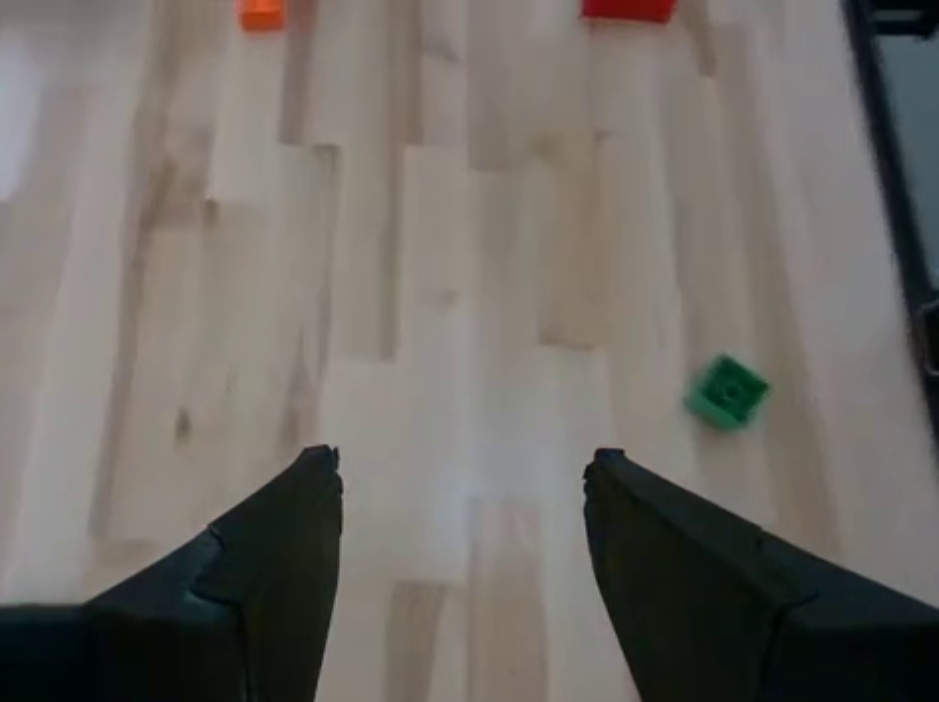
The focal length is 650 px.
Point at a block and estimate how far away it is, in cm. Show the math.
Pixel: (729, 389)
Edges: (699, 377), (754, 411)
Size in pixels = √((754 − 699)² + (411 − 377)²) = 65 px
Real size ≈ 3.7 cm
Distance from the camera = focal length × real size / size in pixels = 650 × 3.7 / 65 = 37.0 cm
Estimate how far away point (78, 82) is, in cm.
46.2
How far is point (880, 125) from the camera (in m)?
0.438
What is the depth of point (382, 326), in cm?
40.3
